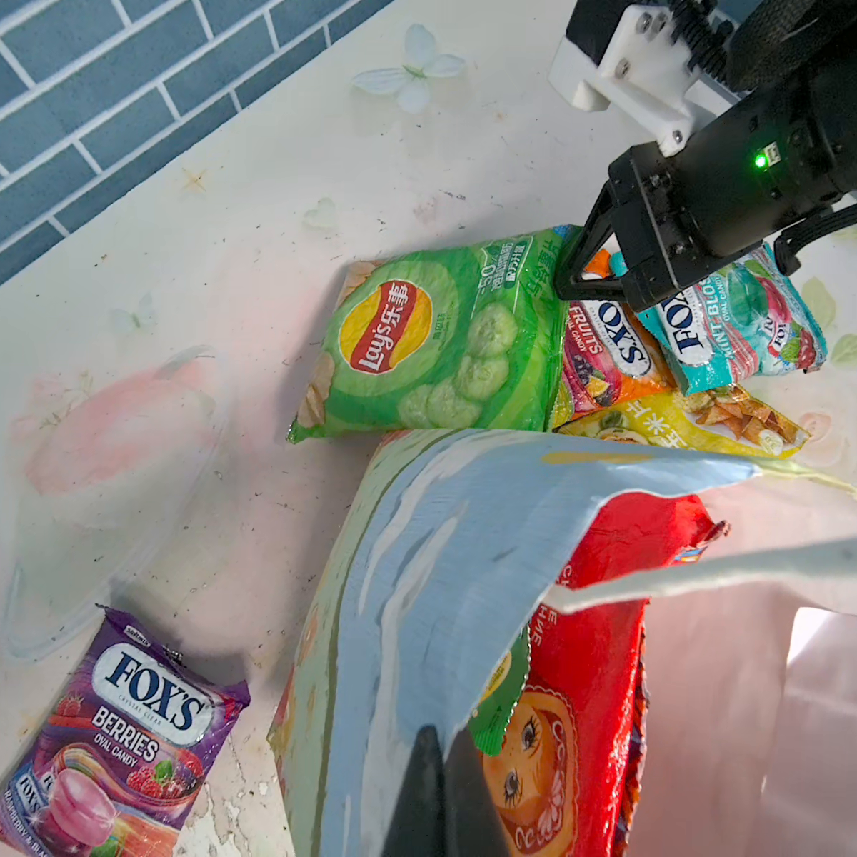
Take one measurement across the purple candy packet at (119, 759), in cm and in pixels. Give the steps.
True span ≈ 12.0 cm
Opposite edges: (48, 717), (193, 803)
Apparent span = √((193 - 48)² + (803 - 717)²) = 169 px
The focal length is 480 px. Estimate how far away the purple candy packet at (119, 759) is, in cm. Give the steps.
Distance from the camera = focal length × true span / apparent span = 480 × 12.0 / 169 = 34.1 cm
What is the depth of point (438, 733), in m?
0.085
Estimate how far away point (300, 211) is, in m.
0.461
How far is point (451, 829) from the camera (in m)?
0.067
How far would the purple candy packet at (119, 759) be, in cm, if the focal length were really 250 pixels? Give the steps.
Distance from the camera = focal length × true span / apparent span = 250 × 12.0 / 169 = 17.8 cm
